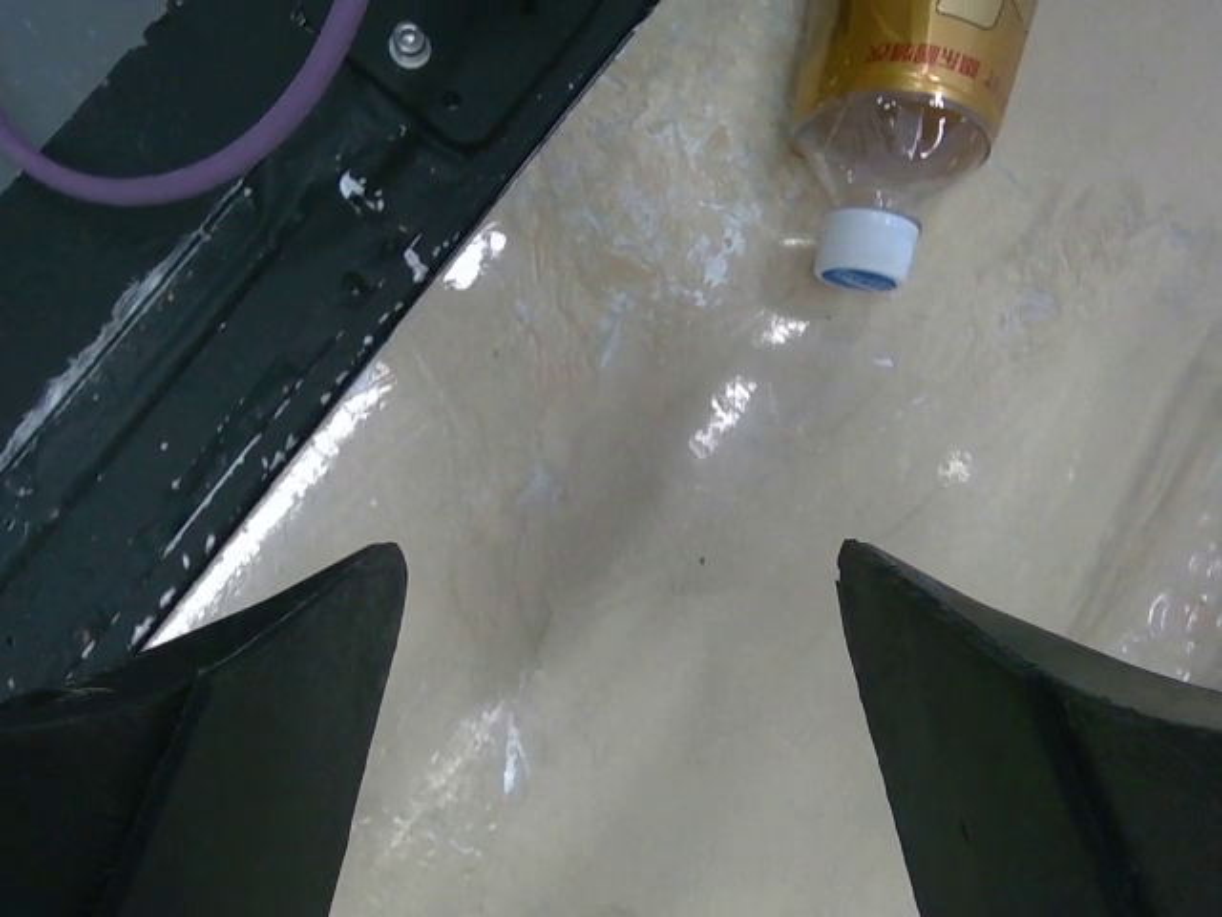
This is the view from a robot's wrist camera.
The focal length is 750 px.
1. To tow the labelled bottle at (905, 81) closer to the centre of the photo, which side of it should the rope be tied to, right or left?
left
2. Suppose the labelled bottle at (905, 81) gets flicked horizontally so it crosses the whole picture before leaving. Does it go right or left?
left
